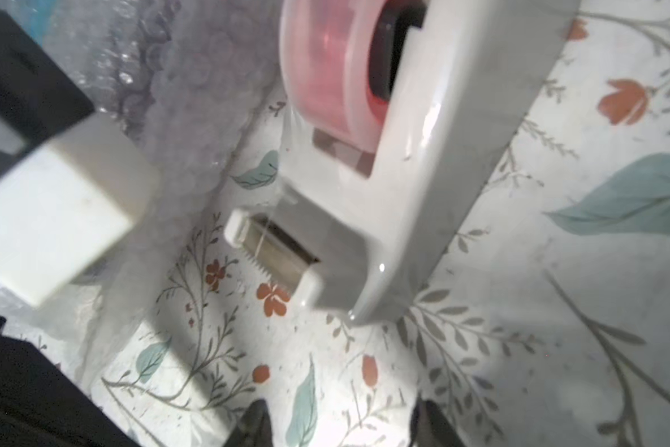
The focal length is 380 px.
sideways offset the bubble wrap near (161, 31) vs gripper
(a) right 0.061 meters
(b) left 0.061 meters

b

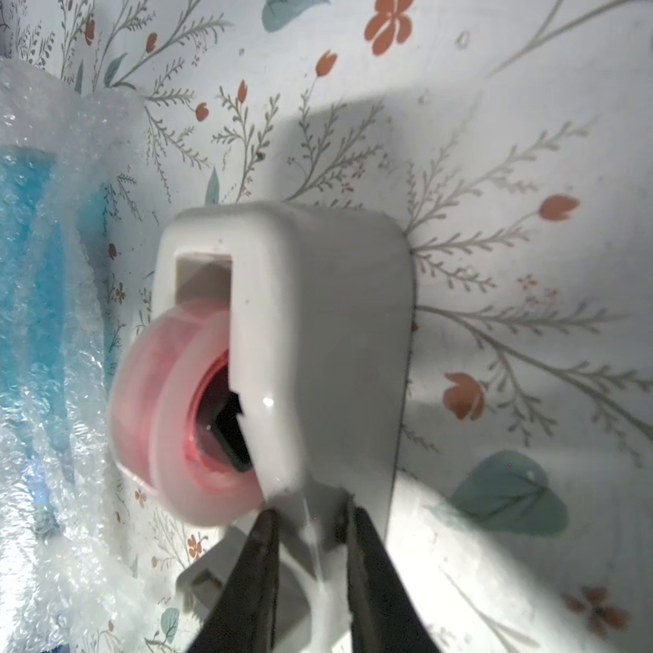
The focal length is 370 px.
sideways offset the bubble wrap near (45, 139) vs gripper
(a) left 0.150 meters
(b) right 0.150 meters

a

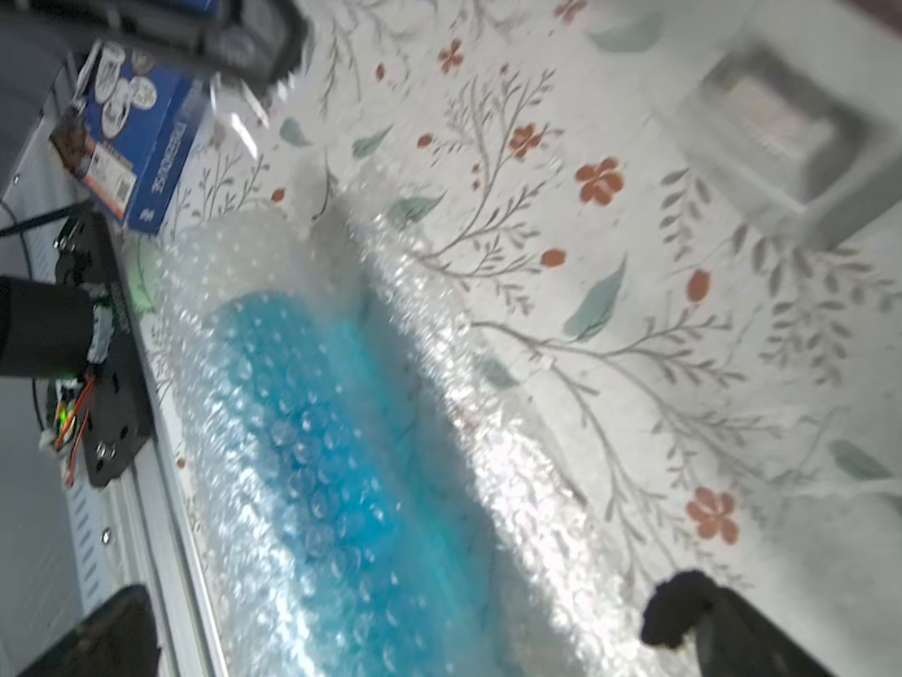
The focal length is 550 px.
sideways offset the bubble wrap near (442, 665) vs gripper
Give it in m.

right 0.002 meters

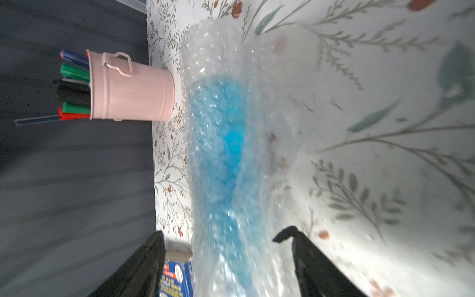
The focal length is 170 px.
sideways offset the bubble wrap near (240, 263) vs gripper
Give it in m.

right 0.006 meters

